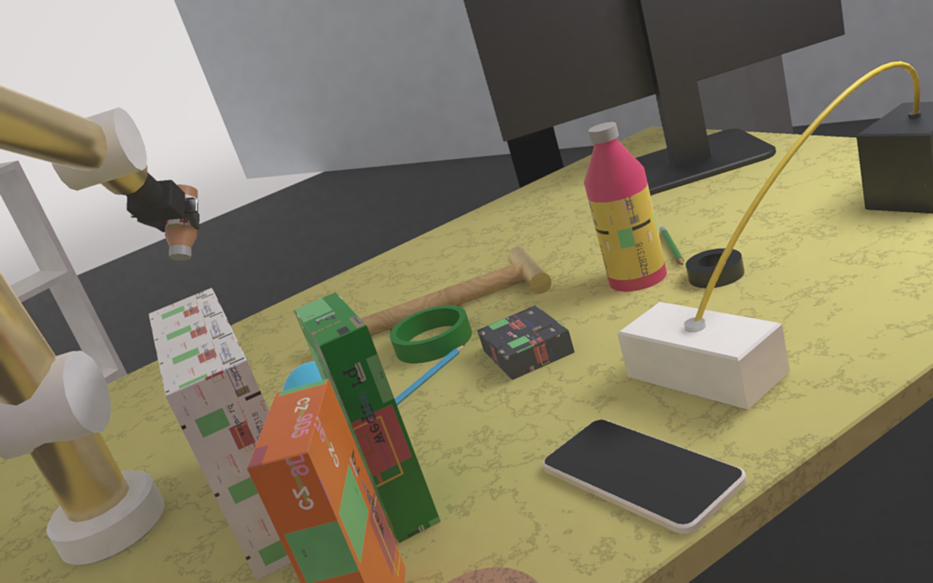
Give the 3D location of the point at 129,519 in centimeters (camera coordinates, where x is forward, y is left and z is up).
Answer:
(77.7, 30.4, -20.6)

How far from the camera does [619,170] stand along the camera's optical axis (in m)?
0.912

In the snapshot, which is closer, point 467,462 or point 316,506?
point 316,506

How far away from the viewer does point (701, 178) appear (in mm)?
1219

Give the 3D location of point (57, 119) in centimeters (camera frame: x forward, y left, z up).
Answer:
(87.6, 41.5, 17.5)

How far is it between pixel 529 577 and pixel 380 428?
152 mm

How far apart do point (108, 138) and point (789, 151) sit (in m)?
0.724

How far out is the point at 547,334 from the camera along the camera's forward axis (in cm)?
86.3

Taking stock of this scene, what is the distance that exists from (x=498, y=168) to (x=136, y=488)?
11.638ft

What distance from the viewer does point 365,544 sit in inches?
22.10

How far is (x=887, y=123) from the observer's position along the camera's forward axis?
94.4cm

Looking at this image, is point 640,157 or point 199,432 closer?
point 199,432

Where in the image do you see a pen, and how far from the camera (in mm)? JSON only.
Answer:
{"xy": [671, 245], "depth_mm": 1022}

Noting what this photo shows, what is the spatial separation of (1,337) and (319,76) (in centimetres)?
449.3

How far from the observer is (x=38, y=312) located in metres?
4.294

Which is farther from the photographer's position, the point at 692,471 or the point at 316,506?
the point at 692,471

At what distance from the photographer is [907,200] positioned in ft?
3.056

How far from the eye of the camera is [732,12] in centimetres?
121.8

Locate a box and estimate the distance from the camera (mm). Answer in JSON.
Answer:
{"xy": [525, 342], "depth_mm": 863}
